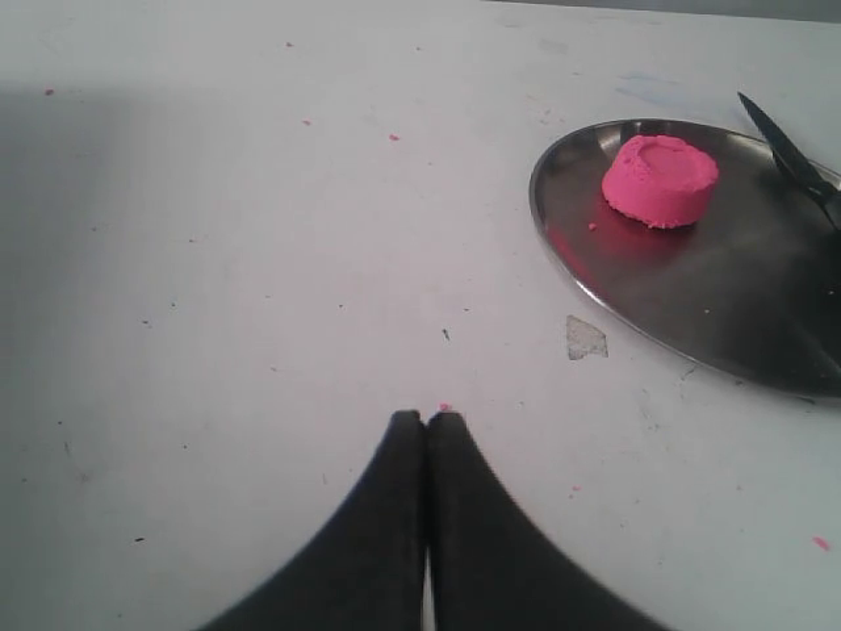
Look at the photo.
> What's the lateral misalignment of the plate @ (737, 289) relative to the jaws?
It's 18.3 cm right.
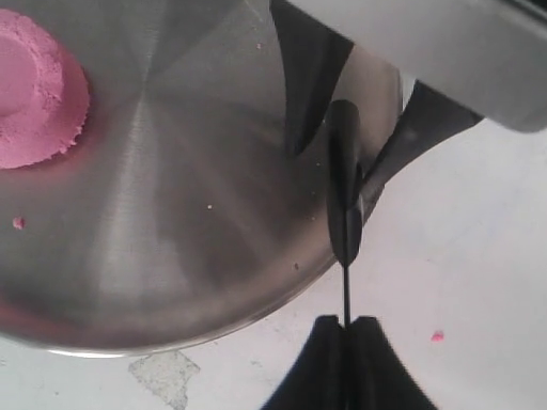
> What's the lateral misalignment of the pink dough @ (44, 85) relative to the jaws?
It's 12.9 cm left.
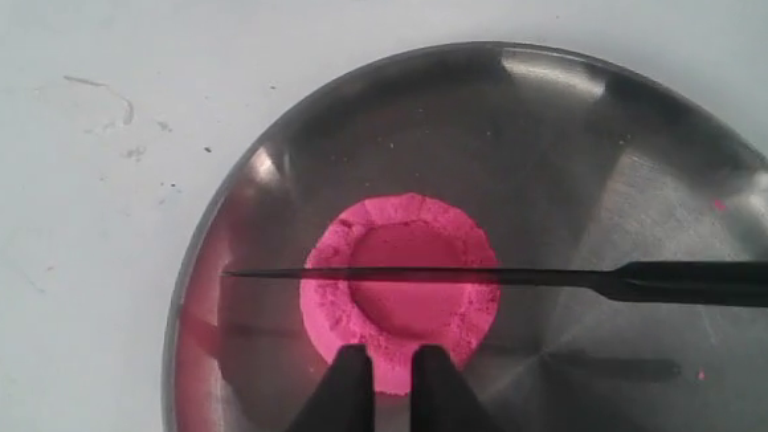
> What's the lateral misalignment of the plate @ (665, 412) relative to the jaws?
It's 10.2 cm right.
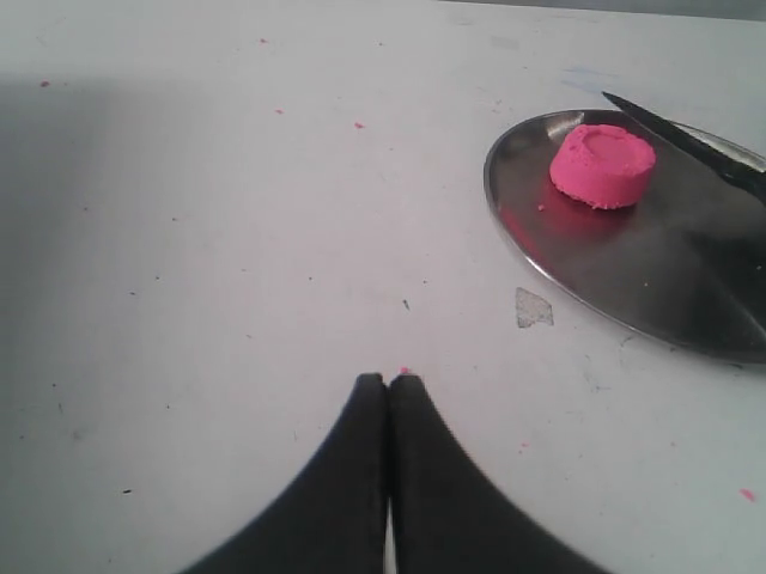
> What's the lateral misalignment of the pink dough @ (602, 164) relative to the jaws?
It's 14.7 cm right.
